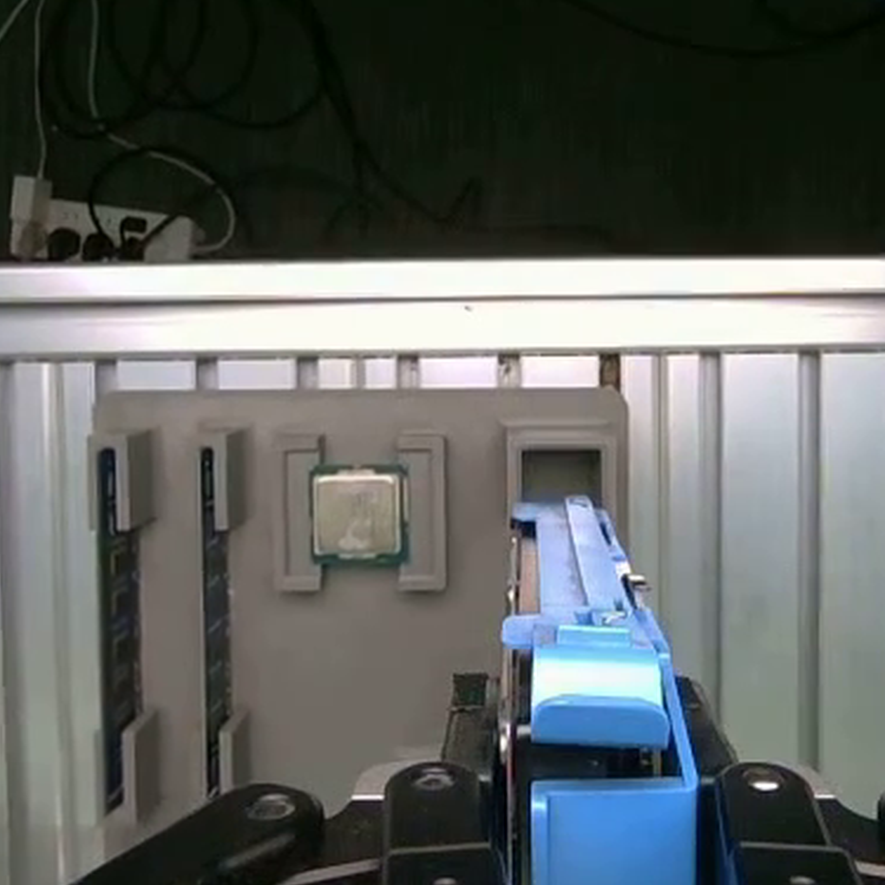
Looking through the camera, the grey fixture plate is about 36.3 cm away.
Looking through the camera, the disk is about 18.3 cm away.
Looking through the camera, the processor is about 35.2 cm away.
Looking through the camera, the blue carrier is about 12.4 cm away.
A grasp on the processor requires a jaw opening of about 3.7 cm.
